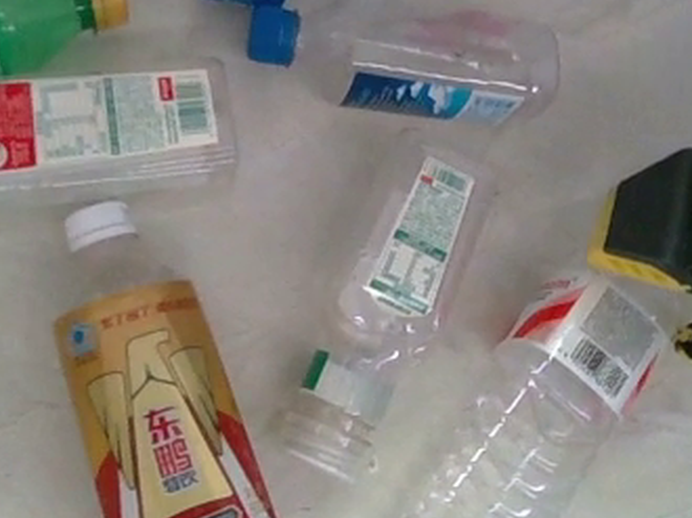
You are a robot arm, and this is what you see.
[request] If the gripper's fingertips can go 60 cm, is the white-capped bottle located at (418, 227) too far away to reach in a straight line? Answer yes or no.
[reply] no
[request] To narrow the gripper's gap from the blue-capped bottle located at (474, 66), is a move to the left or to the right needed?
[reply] right
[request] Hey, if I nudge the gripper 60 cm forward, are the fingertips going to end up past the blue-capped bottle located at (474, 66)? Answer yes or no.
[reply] yes
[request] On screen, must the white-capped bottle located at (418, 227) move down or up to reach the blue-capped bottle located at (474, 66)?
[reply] up
